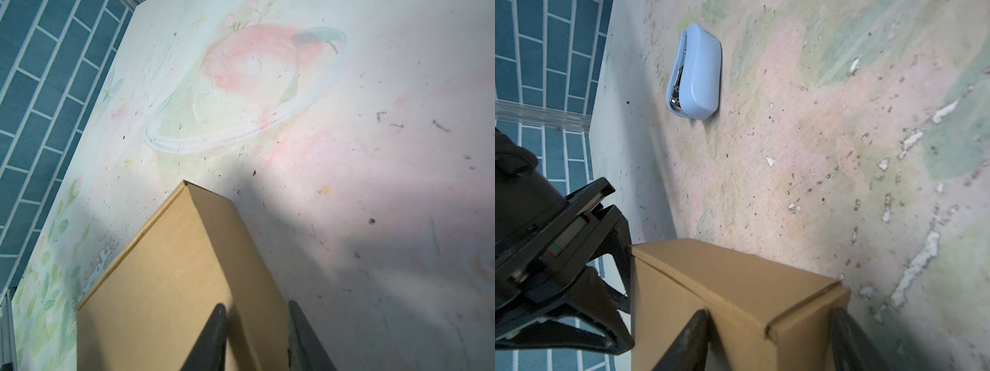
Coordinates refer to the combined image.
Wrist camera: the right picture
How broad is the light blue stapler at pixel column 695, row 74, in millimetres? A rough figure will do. 39 millimetres
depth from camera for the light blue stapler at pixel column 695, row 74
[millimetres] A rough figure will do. 156 millimetres
